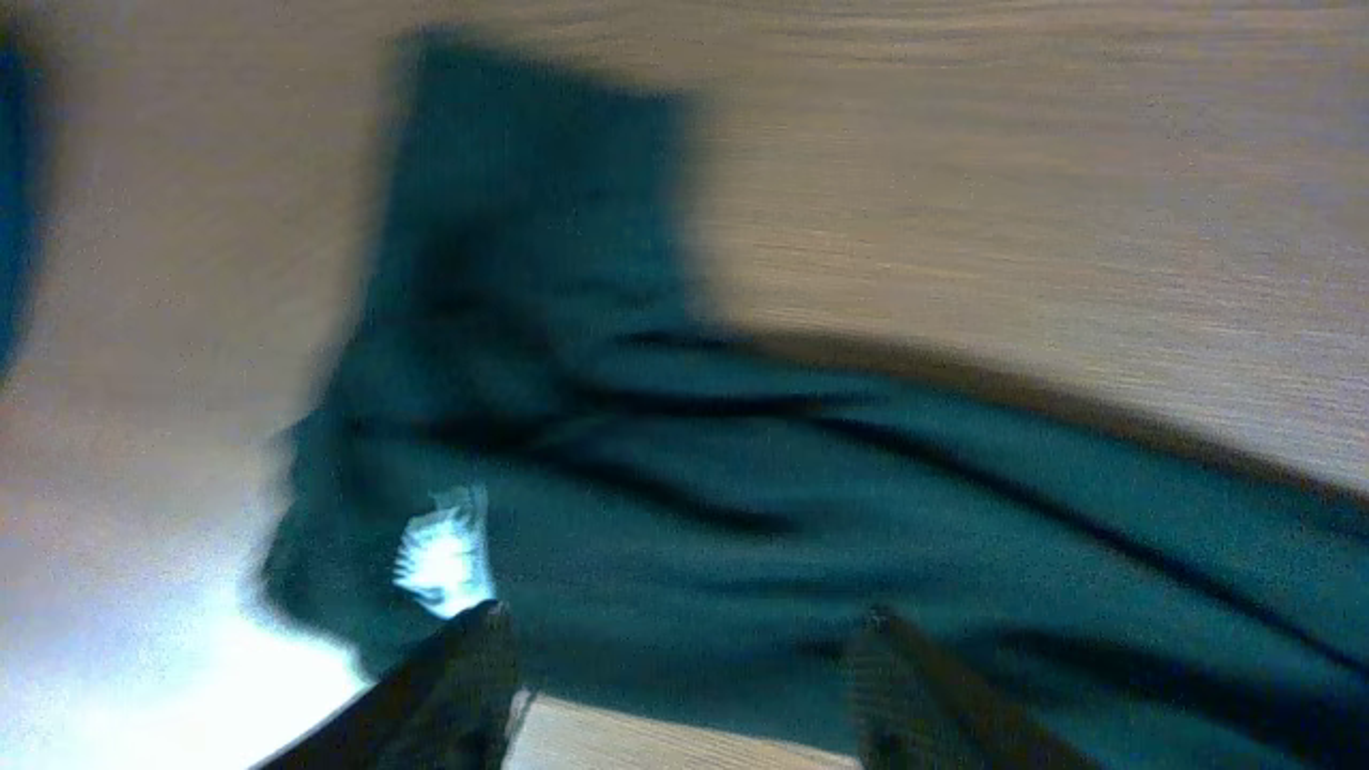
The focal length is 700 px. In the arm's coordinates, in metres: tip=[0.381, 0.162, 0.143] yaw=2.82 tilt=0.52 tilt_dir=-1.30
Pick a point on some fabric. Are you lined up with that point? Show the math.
Fabric: pixel (739, 493)
Where the gripper would land: (808, 491)
Error right in the picture ≈ -0.022 m
Error up in the picture ≈ -0.002 m
Picture right, in the arm's axes = (cos(yaw), sin(yaw)) = (cos(2.82), sin(2.82)) = (-0.949, 0.316)
Picture up, in the arm's axes = (-sin(yaw), cos(yaw)) = (-0.316, -0.949)
Move = error right * picture right + error up * picture up = -0.022 * (-0.949, 0.316) + (-0.002) * (-0.316, -0.949) = (0.022, -0.005) m
Goal = tip + move = (0.381, 0.162) + (0.022, -0.005) = (0.403, 0.157) m
Length of the move = sqrt(0.022^2 + (-0.005)^2) = 0.023 m
Lined up (within 0.02 m)? 0.023 >= 0.02, so no
